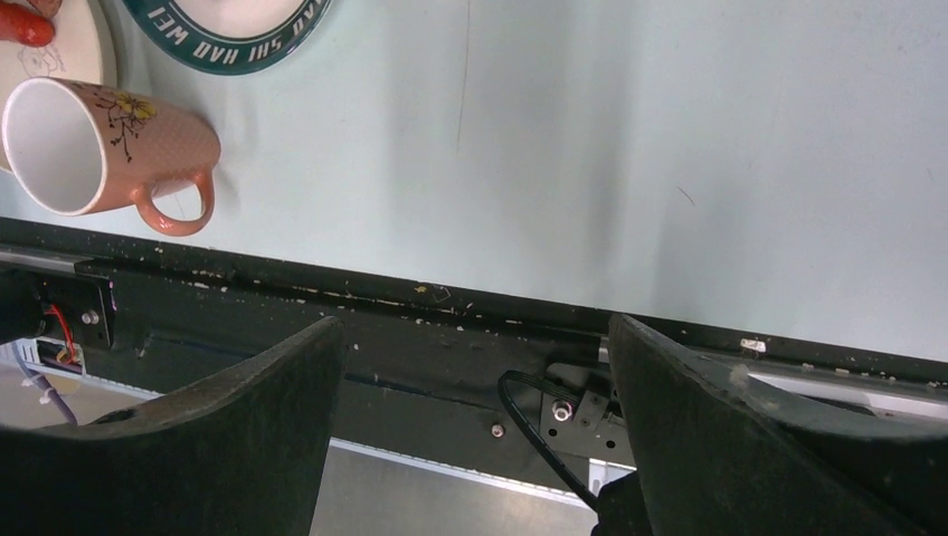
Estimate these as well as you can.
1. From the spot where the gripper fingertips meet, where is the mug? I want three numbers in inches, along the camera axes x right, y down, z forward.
(-8.5, -3.4, 5.1)
